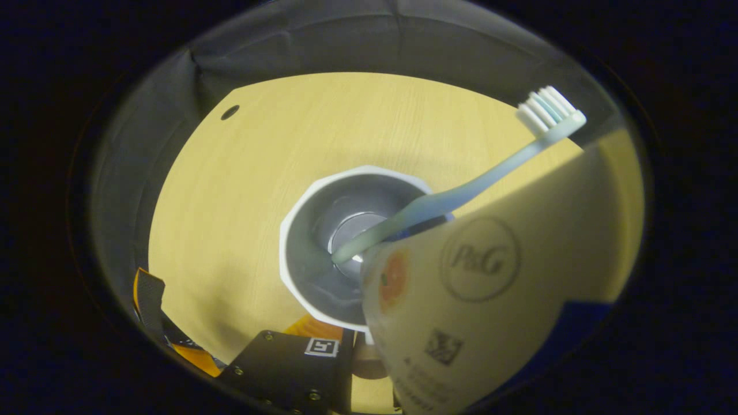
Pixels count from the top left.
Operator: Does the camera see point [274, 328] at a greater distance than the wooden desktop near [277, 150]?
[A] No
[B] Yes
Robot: [A] No
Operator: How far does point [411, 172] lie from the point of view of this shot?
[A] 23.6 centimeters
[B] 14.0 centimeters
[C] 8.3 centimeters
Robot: [A] 23.6 centimeters
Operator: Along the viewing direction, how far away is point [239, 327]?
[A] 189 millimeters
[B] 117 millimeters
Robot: [A] 189 millimeters
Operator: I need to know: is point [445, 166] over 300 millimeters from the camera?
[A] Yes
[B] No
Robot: [B] No
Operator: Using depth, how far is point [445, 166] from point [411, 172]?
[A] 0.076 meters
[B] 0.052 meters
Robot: [B] 0.052 meters
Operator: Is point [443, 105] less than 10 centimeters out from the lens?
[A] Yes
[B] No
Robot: [B] No
